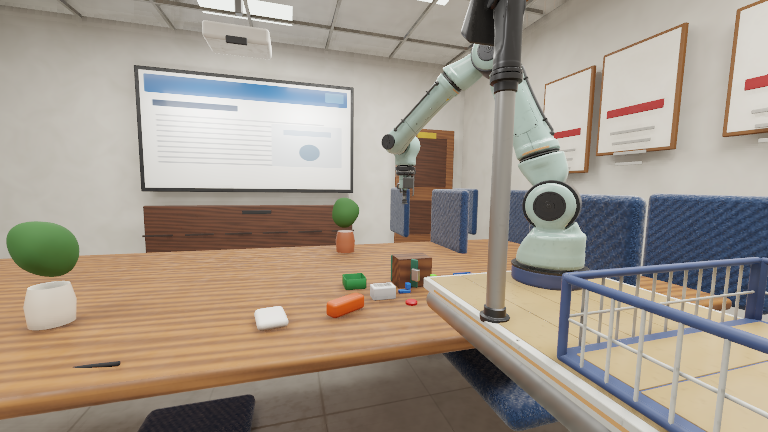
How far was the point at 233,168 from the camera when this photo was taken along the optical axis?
4.258 m

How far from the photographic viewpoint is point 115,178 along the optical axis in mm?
4056

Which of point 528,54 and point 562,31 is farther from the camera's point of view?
point 528,54

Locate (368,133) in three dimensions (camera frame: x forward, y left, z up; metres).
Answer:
(4.929, 0.242, 1.286)

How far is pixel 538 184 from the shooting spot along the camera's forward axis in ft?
2.455

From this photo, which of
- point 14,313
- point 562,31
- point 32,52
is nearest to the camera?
point 14,313

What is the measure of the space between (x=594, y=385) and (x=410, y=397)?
5.446ft

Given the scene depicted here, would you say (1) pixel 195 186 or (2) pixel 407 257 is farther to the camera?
(1) pixel 195 186

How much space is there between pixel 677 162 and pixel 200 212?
502.5 cm

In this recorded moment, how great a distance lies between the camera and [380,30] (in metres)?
4.060

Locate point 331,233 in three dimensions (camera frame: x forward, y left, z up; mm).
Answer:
(4725, 785, -262)

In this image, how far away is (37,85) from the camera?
12.301ft

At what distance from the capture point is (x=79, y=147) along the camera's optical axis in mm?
3920

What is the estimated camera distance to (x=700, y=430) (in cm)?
29.1

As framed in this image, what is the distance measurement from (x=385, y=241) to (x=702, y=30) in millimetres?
4081

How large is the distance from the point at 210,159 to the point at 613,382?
4.678 metres

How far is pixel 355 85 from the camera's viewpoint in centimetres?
480.2

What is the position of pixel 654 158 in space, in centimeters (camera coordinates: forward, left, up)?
(257.2, -220.1, 46.8)

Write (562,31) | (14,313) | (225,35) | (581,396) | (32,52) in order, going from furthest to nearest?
(32,52)
(562,31)
(225,35)
(14,313)
(581,396)

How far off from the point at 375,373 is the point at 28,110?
5.038 m

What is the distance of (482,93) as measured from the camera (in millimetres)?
4839

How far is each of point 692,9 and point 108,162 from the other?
6.067 m

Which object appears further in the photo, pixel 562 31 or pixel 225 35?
pixel 562 31
